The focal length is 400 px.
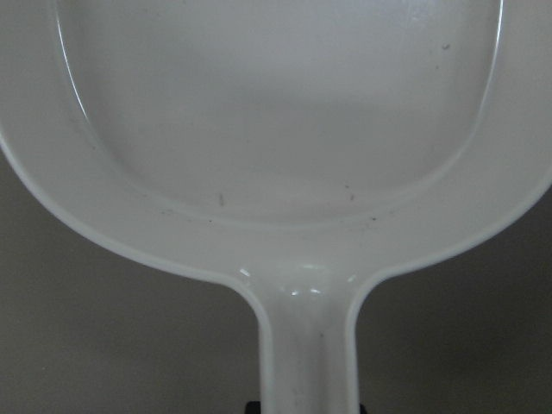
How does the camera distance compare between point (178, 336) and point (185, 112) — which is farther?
point (178, 336)

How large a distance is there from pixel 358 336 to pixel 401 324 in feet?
0.098

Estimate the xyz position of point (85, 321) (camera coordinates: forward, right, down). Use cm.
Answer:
(29.1, -13.9, 8.1)

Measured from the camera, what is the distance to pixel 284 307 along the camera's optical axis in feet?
0.433

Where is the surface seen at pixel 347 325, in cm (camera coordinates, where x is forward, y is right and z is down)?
(12.7, 2.2, 3.7)

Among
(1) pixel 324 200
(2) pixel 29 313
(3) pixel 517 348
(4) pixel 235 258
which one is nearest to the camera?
(4) pixel 235 258

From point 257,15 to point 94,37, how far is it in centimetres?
6.9

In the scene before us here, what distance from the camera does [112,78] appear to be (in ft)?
0.557

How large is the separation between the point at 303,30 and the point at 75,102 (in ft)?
0.328

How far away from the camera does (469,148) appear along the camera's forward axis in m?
0.167

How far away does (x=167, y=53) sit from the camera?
0.555 ft

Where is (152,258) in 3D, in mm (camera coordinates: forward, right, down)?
(136, -42, 17)

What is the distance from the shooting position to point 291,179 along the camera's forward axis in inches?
6.70

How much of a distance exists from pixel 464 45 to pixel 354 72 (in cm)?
4.8

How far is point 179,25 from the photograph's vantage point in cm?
16.7

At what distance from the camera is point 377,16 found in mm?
168

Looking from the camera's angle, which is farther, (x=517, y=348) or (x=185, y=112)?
(x=517, y=348)

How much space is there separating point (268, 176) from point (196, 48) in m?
0.062

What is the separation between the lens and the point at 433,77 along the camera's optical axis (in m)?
0.170

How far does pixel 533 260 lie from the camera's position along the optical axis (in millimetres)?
261

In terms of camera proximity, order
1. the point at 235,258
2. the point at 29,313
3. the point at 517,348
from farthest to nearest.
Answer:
the point at 29,313 > the point at 517,348 > the point at 235,258

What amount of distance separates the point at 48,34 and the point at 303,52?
10.4cm

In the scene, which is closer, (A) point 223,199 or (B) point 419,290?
(A) point 223,199
